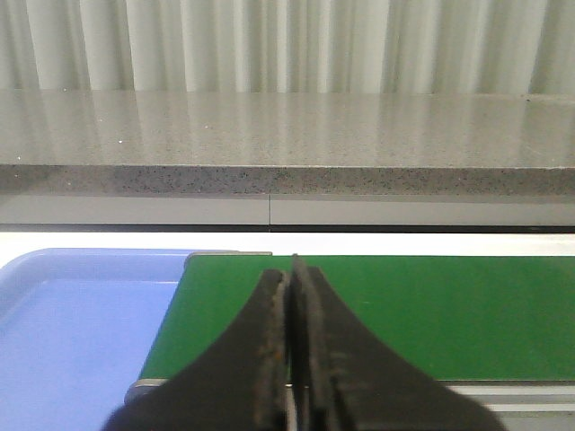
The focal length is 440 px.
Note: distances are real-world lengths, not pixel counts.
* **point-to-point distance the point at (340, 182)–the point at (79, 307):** 33.0 cm
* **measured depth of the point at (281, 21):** 101.2 cm
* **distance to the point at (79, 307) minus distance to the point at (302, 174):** -12.9 cm
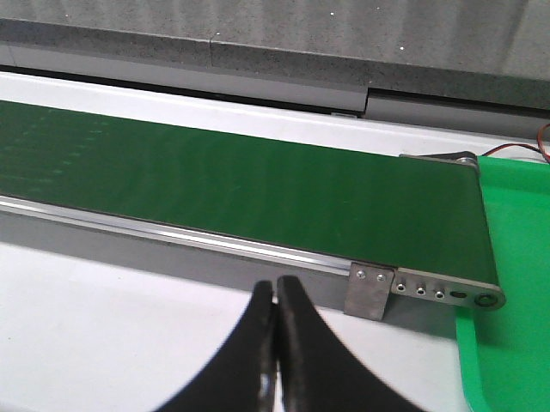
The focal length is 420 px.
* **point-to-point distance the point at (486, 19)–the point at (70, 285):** 68.9 cm
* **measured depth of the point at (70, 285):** 39.2 cm
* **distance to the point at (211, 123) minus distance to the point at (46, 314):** 23.8 cm
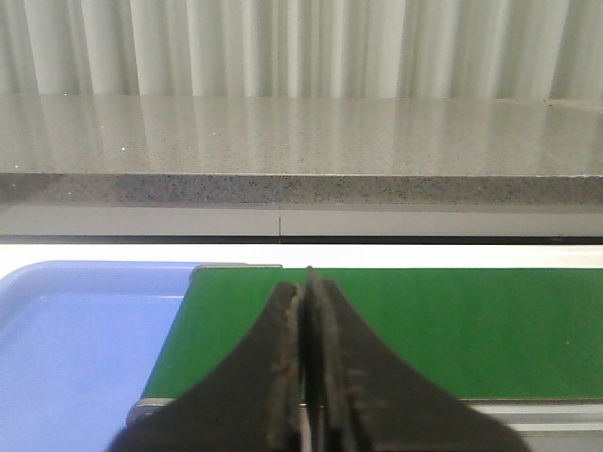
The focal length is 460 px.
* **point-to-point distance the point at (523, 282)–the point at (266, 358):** 35.5 cm
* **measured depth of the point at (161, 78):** 104.5 cm
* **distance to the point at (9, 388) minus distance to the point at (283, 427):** 29.9 cm
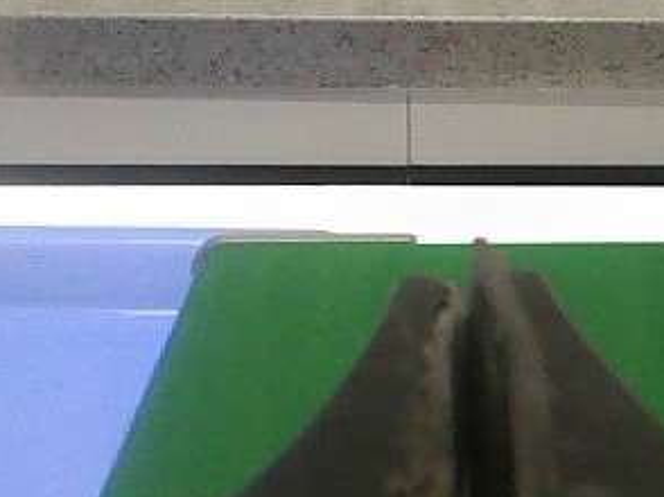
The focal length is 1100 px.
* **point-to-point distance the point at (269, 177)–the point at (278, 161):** 1.2 cm
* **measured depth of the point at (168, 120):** 60.5 cm
